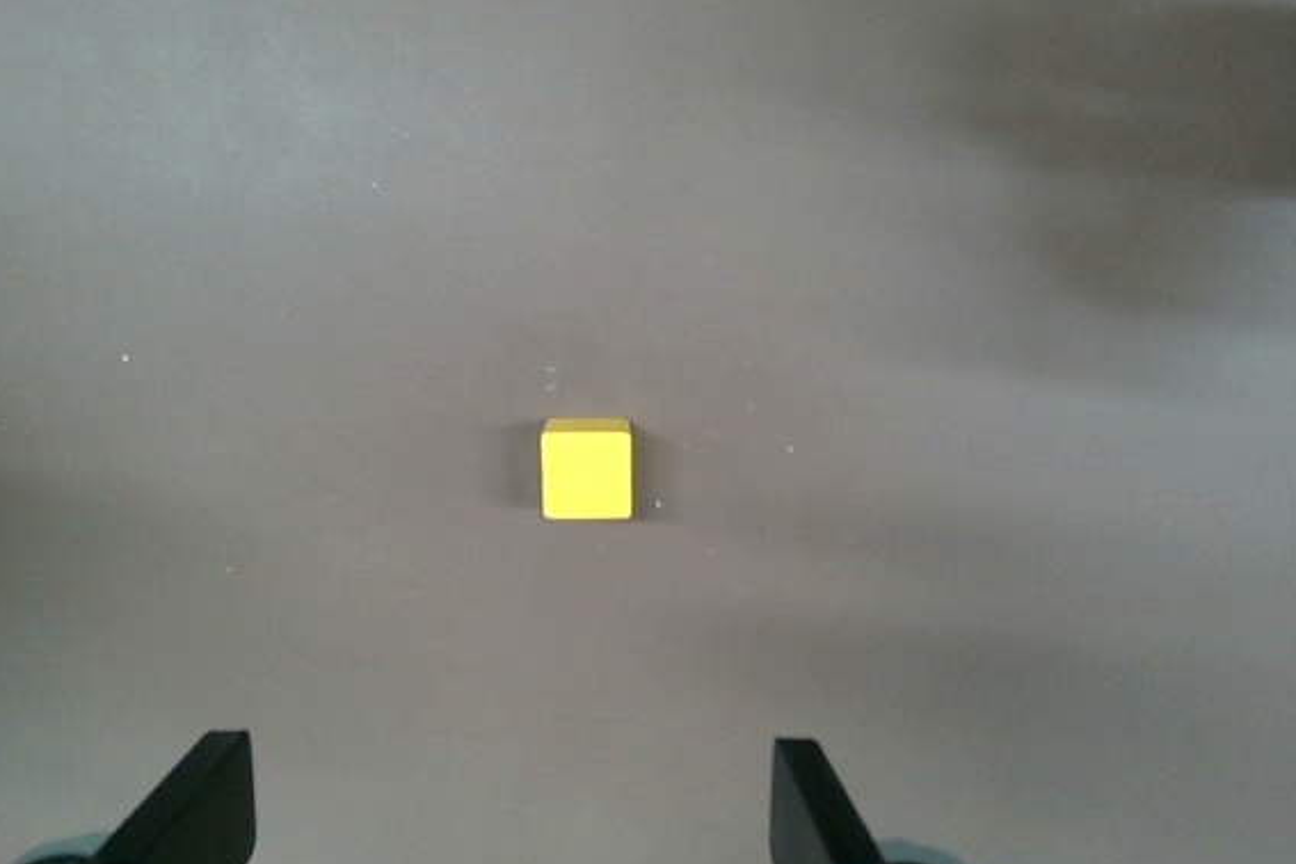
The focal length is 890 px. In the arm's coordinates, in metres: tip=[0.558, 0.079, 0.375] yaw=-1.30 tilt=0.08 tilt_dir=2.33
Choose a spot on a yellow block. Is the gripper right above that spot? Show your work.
Yellow block: at (586, 451)
Where the gripper would land: (597, 452)
Gap right in the image: about -0.006 m
Gap up in the image: about 0.001 m
Image right, in the arm's axes = (cos(yaw), sin(yaw)) = (cos(-1.30), sin(-1.30)) = (0.267, -0.964)
Image up, in the arm's axes = (-sin(yaw), cos(yaw)) = (0.964, 0.267)
Move = gap right * image right + gap up * image up = -0.006 * (0.267, -0.964) + 0.001 * (0.964, 0.267) = (-0.001, 0.006) m
Target = tip + move = (0.558, 0.079) + (-0.001, 0.006) = (0.557, 0.085) m
Length of the move = sqrt((-0.001)^2 + 0.006^2) = 0.006 m
Lined up (within 0.02 m)? 0.006 < 0.02, so yes
